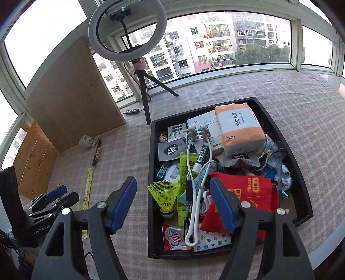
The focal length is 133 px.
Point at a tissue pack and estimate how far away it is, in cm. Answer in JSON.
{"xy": [241, 129], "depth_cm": 22.5}
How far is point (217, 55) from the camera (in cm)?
47.2
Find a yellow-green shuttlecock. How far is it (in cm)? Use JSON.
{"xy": [165, 196], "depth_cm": 23.9}
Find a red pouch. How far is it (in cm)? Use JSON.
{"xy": [247, 193], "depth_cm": 16.0}
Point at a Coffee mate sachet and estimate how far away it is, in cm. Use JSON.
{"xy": [173, 237], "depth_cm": 22.0}
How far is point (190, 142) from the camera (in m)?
0.290
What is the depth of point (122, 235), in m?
0.252
